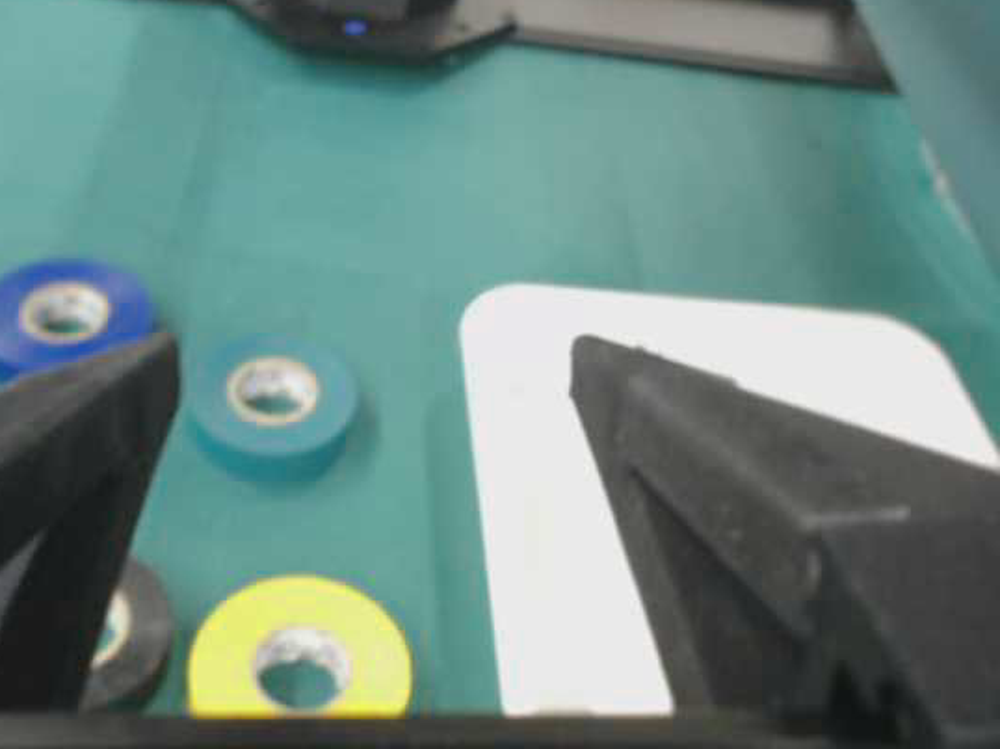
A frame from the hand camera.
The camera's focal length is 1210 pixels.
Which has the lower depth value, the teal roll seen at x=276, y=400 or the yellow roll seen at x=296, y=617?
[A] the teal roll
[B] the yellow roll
B
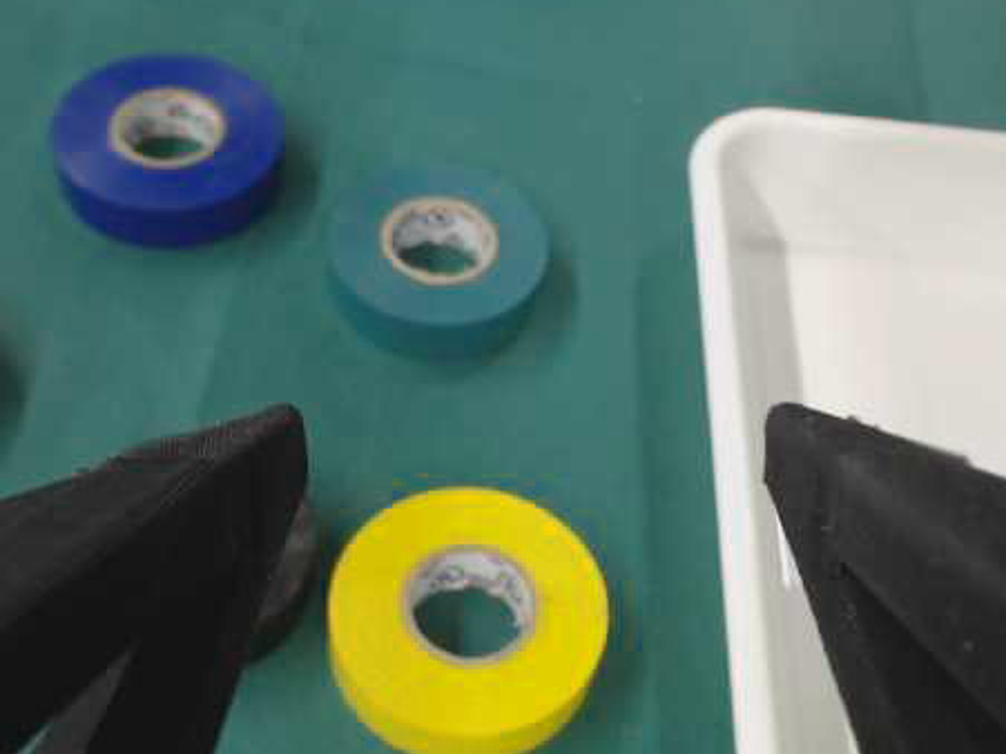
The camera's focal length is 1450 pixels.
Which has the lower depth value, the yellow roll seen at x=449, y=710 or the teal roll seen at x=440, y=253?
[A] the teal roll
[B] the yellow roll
B
